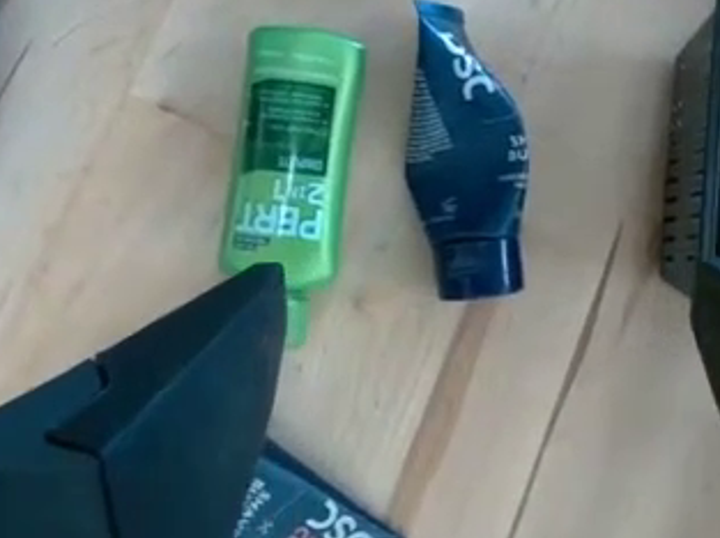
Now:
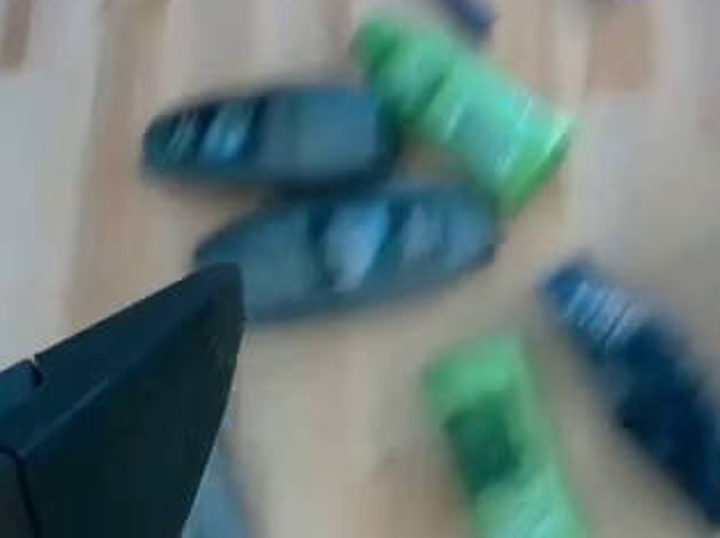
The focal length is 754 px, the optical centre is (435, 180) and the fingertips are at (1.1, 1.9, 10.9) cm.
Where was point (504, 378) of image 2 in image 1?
[330, 75]
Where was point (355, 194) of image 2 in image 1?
out of view
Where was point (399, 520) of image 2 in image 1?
[158, 164]
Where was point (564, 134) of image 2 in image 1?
out of view
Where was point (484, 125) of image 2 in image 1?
out of view
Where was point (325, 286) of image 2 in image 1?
out of view
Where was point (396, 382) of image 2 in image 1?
[217, 33]
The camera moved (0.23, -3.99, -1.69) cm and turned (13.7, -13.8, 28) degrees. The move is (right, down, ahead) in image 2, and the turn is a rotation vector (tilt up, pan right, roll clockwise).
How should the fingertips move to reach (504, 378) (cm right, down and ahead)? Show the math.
Match in image 1: (330, 75)
Lens distortion: small
With the camera's turn undone = (330, 75) rotated by (-13.7, 13.8, -28) degrees = (513, 267)
Parallax in y = 267 - 378 = -111 px
Pixels from centre = 267 - 180 = 87 px
Depth = (focal length · move down - pixels from centre · move ahead) / parallax = (754 · (-3.99) - 87 · (-1.69)) / (-111) = (-3008.46 - (-147.03)) / (-111) = -2861.43 / (-111) = 25.8 cm
Right of the camera = (x - centre x) · depth / focal length = (504 - 435) · 25.8 / 754 = 2.4 cm
Down from the camera = (y - centre y) · depth / focal length = (378 - 180) · 25.8 / 754 = 6.8 cm
Offset = (right, down, depth) - fingertips = (2.4, 6.8, 25.8) - (1.1, 1.9, 10.9) = (1.3, 4.9, 14.9) cm
Would the fingertips close on that exact spot? no
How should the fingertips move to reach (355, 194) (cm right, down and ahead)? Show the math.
Match in image 1: out of view, so can't triangulate
Depth by eye ≈ 27.6 cm
Right of the camera = (x - centre x) · depth / focal length = (355 - 435) · 27.6 / 754 = -2.9 cm
Down from the camera = (y - centre y) · depth / focal length = (194 - 180) · 27.6 / 754 = 0.5 cm
Offset = (right, down, depth) - fingertips = (-2.9, 0.5, 27.6) - (1.1, 1.9, 10.9) = (-4.0, -1.4, 16.7) cm
Would the fingertips close on that exact spot? no
